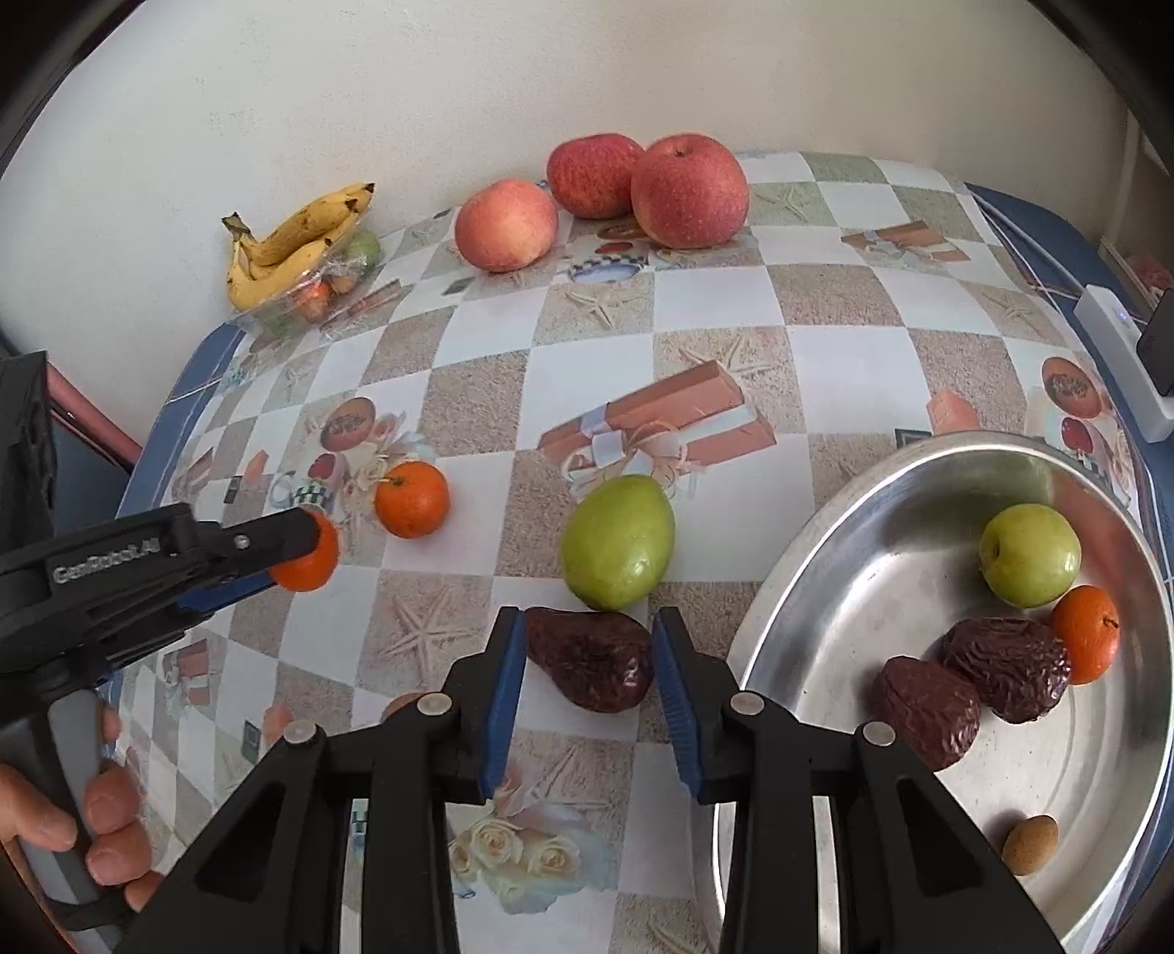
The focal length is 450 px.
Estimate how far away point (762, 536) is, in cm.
15.9
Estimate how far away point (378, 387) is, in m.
0.260
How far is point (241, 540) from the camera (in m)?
0.115
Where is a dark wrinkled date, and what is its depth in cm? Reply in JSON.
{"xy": [931, 707], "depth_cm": 9.5}
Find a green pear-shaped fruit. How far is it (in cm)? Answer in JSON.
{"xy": [617, 541], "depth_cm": 14.1}
